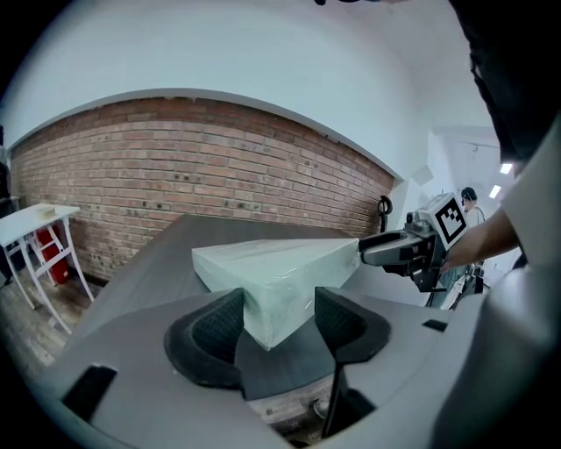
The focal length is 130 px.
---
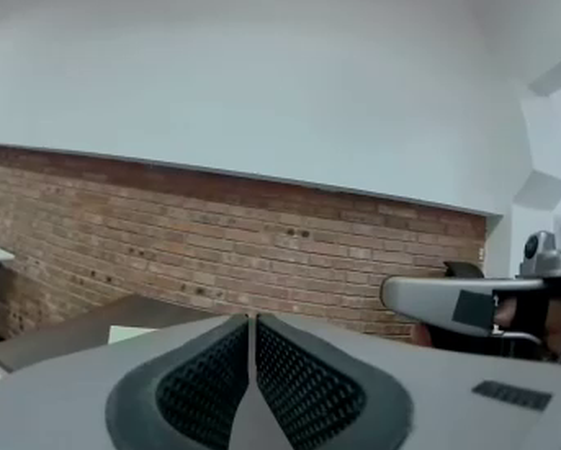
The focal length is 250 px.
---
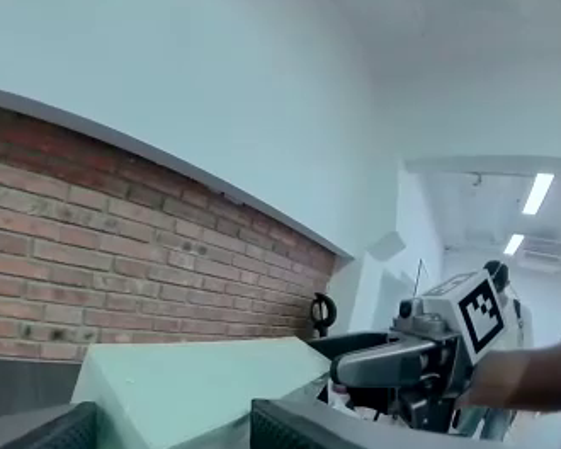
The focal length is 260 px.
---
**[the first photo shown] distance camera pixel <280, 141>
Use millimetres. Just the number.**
750

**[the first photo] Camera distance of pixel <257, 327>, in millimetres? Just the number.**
87

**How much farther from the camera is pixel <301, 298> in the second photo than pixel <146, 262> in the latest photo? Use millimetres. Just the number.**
447

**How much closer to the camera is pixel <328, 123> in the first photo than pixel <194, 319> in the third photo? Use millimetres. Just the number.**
214

